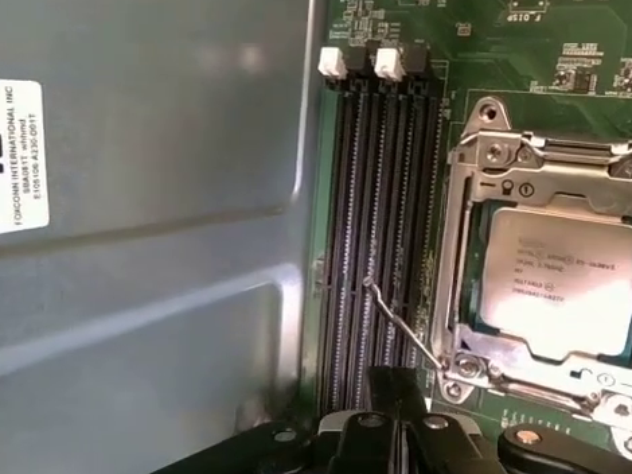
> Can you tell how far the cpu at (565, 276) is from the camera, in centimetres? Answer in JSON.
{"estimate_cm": 15.0}
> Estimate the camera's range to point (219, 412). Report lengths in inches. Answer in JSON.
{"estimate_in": 7.3}
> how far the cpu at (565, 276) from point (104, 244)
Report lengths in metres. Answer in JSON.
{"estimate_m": 0.125}
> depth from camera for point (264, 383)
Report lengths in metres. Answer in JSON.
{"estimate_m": 0.206}
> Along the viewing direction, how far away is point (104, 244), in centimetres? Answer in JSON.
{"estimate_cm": 13.0}
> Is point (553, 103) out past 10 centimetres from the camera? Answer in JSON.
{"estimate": true}
